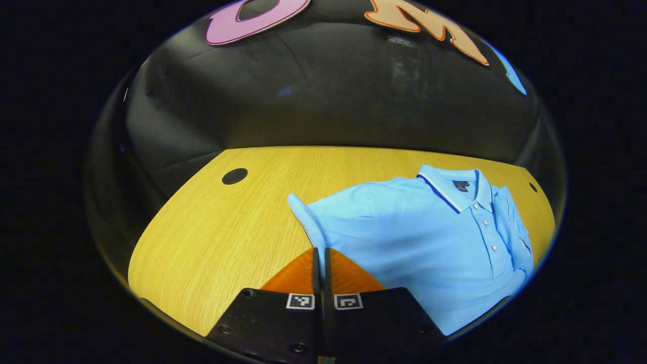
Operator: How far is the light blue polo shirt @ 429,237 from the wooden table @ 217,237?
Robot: My estimate is 24.5 centimeters.
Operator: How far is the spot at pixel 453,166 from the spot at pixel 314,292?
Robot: My estimate is 35.1 centimeters.
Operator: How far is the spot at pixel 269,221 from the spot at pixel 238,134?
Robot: My estimate is 27.7 centimeters.
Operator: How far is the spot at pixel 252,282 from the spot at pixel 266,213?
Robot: My estimate is 9.8 centimeters.
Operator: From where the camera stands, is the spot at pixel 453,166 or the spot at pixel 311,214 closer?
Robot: The spot at pixel 311,214 is in front.
